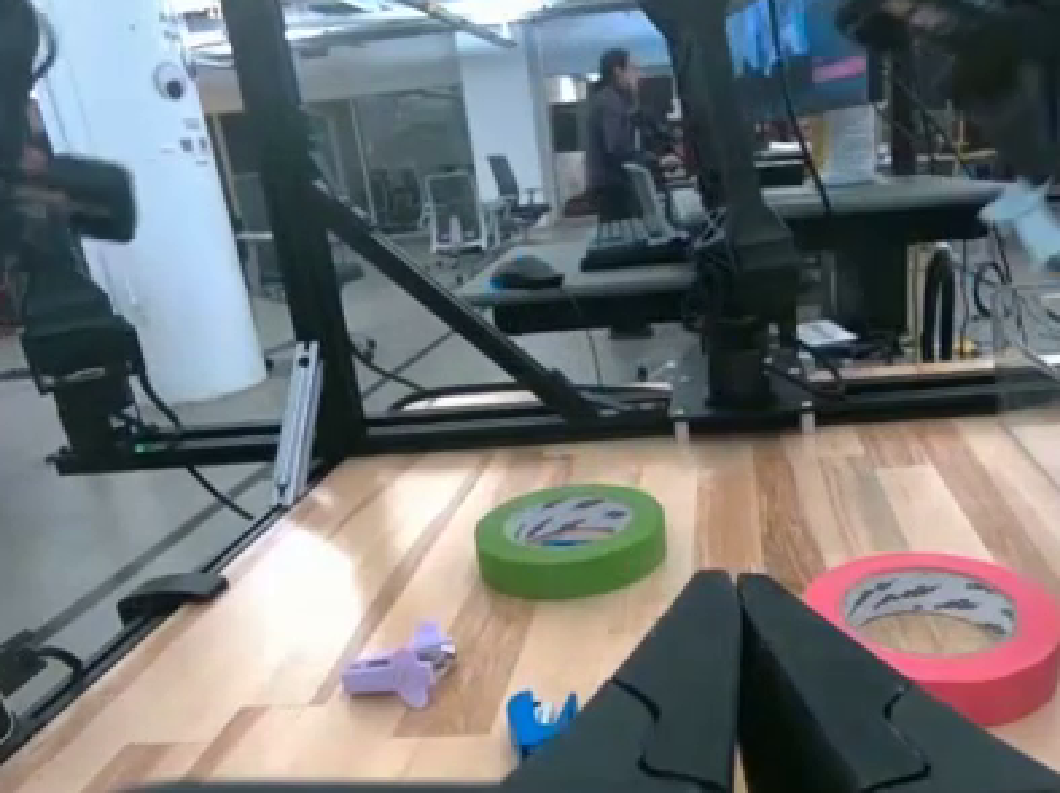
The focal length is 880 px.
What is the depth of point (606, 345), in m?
1.18
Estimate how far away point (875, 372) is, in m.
0.81
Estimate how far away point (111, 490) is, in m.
3.14
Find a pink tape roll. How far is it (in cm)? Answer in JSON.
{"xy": [994, 684], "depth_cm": 36.0}
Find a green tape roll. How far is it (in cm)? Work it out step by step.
Position in the image: (571, 544)
Opposite edges: (476, 551), (664, 533)
Size in the image = sqrt((664 - 476)^2 + (551 - 533)^2) = 189 px
Actual size ≈ 11.3 cm
Distance from the camera = focal length * actual size / size in the image = 880 * 11.3 / 189 = 52.6 cm
